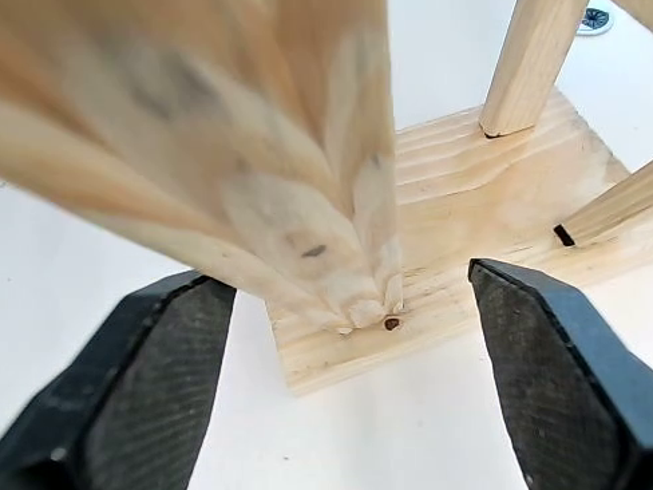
What's the z-distance of pixel (159,344) from the camera? I need it in meters. -> 0.066 meters.
Depth of pixel (494,129) from the viewer? I need it in meters. -> 0.250 meters.
Pixel (40,137) or pixel (499,320): which one is farther away from the camera? -> Pixel (499,320).
Can you tell how far pixel (499,346) is from the camera? I need it in meters. -> 0.085 meters.
Estimate the camera's range to pixel (181,157). I need it in meters. -> 0.059 meters.
Tell me the distance between the camera and pixel (208,238). I need it in meters. -> 0.070 meters.
